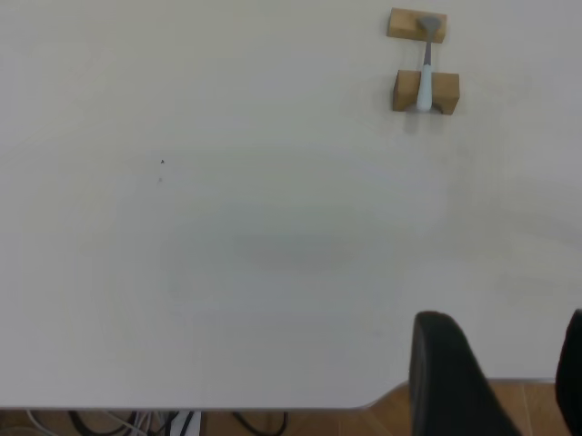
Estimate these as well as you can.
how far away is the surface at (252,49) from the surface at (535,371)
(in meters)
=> 0.417 metres
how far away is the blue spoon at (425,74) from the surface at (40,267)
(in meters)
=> 0.400 metres
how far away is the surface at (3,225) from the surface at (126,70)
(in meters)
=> 0.202 metres
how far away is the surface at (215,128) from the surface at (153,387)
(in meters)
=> 0.254 metres
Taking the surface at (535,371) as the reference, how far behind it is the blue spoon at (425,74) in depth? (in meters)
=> 0.085 metres
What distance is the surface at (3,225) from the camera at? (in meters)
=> 0.520 metres
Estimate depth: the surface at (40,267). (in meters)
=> 0.502 metres
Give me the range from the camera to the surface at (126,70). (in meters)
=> 0.592 metres
